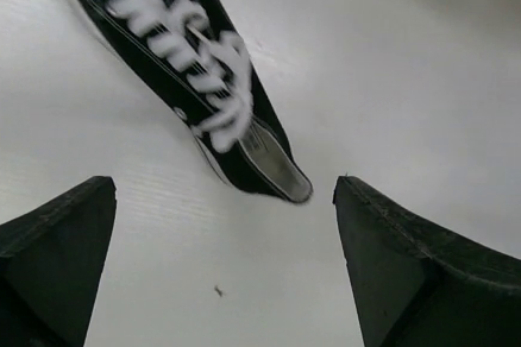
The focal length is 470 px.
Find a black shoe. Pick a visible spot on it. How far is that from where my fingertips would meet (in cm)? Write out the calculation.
Where the fingertips would meet: pixel (224, 185), depth: about 14.9 cm
Black shoe: pixel (150, 2), depth: about 29.5 cm
Forward = object depth - fingertip depth = 29.5 - 14.9 = 14.6 cm
Right of the fingertips: about -5.3 cm
Down from the fingertips: about -10.0 cm
Total distance = sqrt(forward^2 + right^2 + down^2) = sqrt(14.6^2 + (-5.3)^2 + (-10.0)^2) = 18.5 cm
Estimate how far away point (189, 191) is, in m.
0.382
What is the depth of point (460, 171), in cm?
49.6
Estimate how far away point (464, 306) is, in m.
0.064
